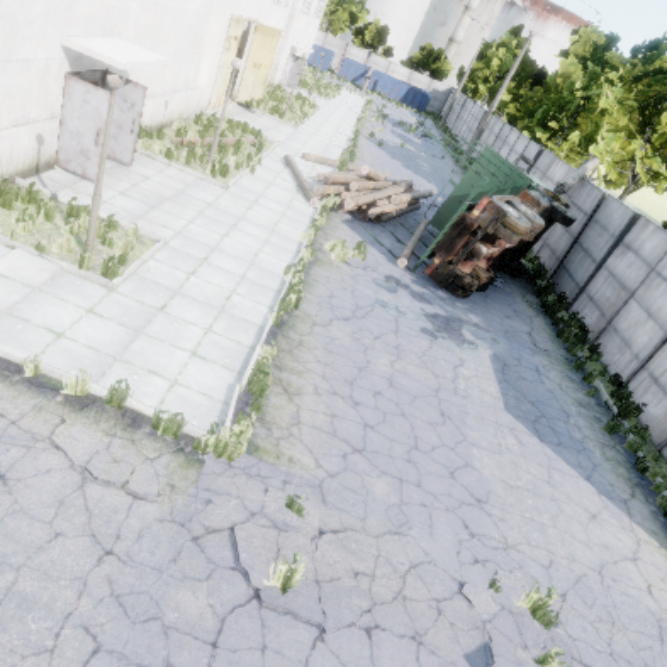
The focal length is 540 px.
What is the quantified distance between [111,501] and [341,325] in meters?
7.83

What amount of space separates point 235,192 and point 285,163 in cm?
685

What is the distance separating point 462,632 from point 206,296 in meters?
7.94

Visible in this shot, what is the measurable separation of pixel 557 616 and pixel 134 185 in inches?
559

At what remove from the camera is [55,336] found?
8.28 m

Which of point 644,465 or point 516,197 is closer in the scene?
point 644,465

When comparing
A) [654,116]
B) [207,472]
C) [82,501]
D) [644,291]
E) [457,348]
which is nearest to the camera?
[82,501]

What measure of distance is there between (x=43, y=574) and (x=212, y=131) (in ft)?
64.5

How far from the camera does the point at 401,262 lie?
18.3m

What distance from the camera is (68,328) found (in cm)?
861

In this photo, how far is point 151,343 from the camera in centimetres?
924

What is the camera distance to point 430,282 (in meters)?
18.4

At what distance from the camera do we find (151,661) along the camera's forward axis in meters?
4.72

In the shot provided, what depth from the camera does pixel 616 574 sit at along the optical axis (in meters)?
9.19

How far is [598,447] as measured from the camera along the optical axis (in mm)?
13025

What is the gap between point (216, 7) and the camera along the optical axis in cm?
2305

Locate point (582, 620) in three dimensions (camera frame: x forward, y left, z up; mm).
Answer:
(7905, -3509, -4137)

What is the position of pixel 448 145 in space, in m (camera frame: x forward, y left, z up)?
(53.59, -9.68, 16.35)

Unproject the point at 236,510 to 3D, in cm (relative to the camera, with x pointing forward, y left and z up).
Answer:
(684, 130, -235)

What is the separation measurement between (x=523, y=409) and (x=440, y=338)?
2.80 meters

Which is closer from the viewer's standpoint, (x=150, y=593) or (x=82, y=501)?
(x=150, y=593)

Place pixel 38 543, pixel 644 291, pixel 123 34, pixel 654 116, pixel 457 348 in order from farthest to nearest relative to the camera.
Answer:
pixel 654 116 > pixel 644 291 > pixel 123 34 > pixel 457 348 > pixel 38 543

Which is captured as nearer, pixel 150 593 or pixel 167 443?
pixel 150 593
